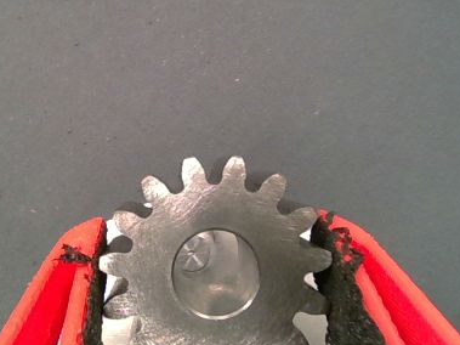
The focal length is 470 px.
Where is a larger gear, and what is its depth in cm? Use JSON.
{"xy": [187, 224], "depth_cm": 8.1}
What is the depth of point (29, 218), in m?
0.169
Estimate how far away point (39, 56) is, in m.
0.175
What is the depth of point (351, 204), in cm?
16.6
